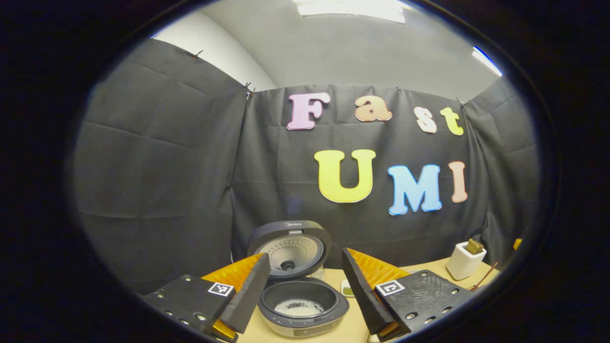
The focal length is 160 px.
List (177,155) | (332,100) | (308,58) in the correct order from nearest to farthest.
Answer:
(177,155)
(332,100)
(308,58)

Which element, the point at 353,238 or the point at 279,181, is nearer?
the point at 353,238

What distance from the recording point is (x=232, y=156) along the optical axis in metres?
1.035

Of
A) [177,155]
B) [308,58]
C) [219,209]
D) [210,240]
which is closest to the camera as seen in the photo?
[177,155]

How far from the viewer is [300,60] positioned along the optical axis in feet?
7.550

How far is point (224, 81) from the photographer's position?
3.078ft

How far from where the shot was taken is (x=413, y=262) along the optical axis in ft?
2.063

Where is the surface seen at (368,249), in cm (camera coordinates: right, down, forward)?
(35.8, 50.0, 72.3)

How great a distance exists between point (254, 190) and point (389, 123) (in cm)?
101.0

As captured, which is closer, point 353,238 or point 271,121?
point 353,238

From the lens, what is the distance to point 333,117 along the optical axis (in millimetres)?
972

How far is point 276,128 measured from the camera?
103.3 centimetres

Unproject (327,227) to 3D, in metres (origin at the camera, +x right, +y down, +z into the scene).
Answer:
(0.123, 0.347, 0.798)

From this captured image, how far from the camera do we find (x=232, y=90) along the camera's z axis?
1.041 metres

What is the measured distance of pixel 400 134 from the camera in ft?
2.779

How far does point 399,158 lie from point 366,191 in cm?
32.2

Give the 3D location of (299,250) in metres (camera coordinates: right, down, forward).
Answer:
(-0.016, 0.255, 0.390)

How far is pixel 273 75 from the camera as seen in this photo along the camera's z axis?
9.310 feet

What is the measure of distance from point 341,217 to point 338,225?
59 mm

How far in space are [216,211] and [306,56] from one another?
3072mm

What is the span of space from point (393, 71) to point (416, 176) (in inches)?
104.49

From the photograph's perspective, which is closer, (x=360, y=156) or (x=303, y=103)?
(x=360, y=156)

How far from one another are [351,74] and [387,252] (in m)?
3.258
